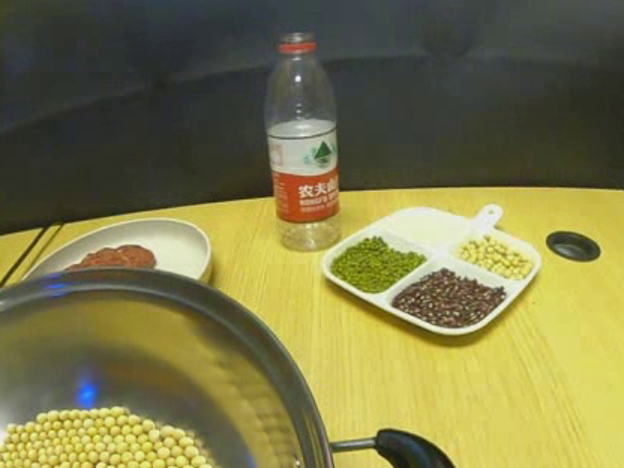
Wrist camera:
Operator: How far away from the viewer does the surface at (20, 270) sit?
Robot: The surface at (20, 270) sits about 50.0 cm away.
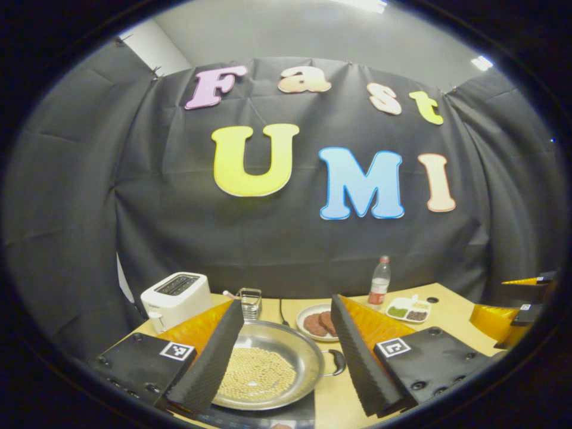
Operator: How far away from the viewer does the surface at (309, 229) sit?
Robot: The surface at (309, 229) sits about 68.4 cm away.
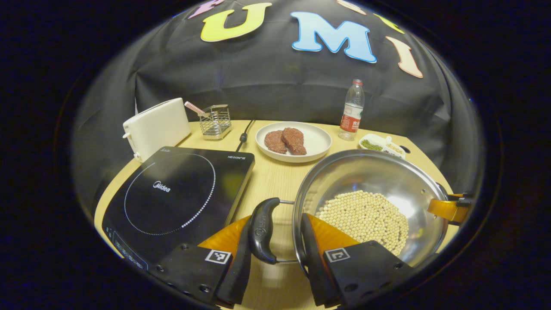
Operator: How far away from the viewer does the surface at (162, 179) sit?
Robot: The surface at (162, 179) sits about 18.1 cm away.
